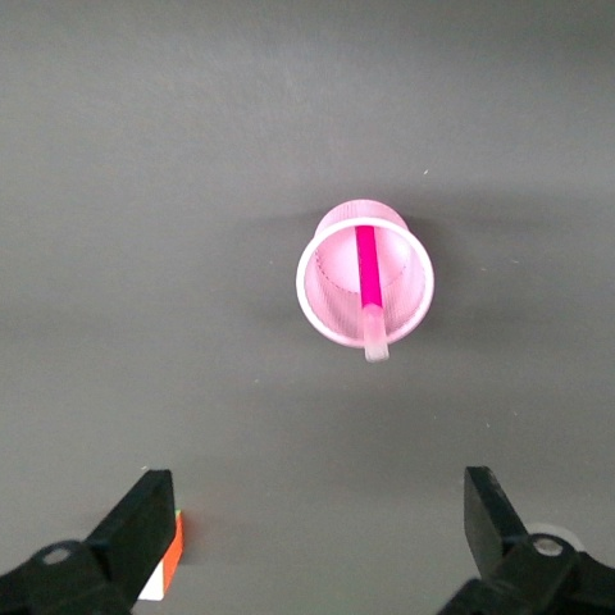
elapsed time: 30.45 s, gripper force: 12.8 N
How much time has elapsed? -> The elapsed time is 30.45 s.
How far does the hand have to reach forward to get level with the pink cup located at (311, 304) in centimeters? -> Roughly 17.8 centimetres.
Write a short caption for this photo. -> View from a gripper over a grey surface
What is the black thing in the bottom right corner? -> A gripper finger
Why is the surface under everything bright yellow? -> The surface isn't yellow; it's grey.
Sideways, where's the pink cup located at (311, 304) compared to the fingertips in centimeters? -> Just about 1.7 centimetres left.
